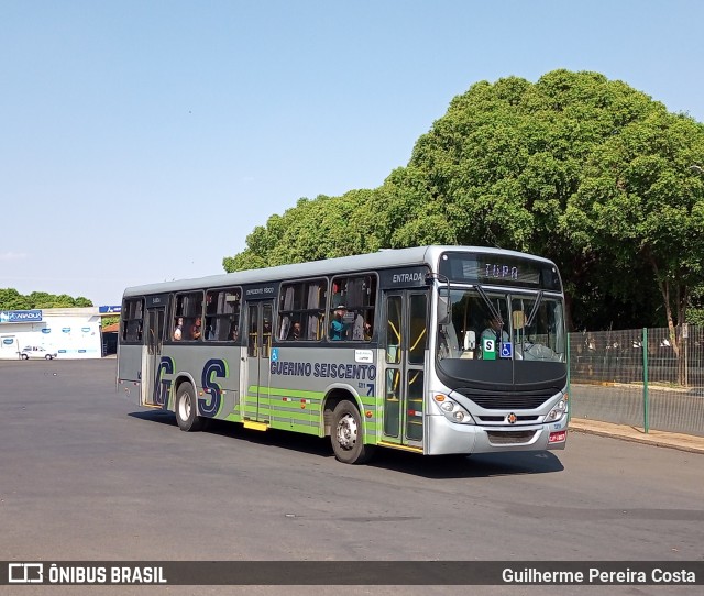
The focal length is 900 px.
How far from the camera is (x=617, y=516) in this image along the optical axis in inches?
388

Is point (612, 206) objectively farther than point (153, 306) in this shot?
Yes

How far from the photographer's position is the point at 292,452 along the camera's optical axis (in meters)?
15.5

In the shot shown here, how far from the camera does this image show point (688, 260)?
99.4 ft

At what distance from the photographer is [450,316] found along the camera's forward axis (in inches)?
484

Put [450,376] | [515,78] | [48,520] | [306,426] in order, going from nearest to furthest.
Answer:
[48,520], [450,376], [306,426], [515,78]

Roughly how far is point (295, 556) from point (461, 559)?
1.40m

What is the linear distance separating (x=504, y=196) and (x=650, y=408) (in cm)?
1328

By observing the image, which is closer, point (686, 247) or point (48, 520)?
point (48, 520)

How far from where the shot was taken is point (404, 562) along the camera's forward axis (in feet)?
24.5

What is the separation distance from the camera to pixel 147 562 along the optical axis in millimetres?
7383

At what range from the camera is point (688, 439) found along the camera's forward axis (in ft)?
58.2

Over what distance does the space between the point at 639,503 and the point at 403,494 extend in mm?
2830

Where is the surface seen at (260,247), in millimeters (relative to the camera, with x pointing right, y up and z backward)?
(-7931, 4322, -77938)

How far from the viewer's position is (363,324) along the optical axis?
13.7 metres

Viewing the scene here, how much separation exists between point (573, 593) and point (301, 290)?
940cm

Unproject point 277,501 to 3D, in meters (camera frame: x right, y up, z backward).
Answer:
(-0.86, -2.35, -10.40)

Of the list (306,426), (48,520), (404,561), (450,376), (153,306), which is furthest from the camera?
(153,306)

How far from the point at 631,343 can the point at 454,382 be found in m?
8.66

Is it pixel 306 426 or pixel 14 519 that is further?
pixel 306 426

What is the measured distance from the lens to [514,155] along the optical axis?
31.7 metres

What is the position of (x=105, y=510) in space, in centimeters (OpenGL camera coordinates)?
(-266, -229, -973)

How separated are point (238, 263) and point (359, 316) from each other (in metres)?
66.7
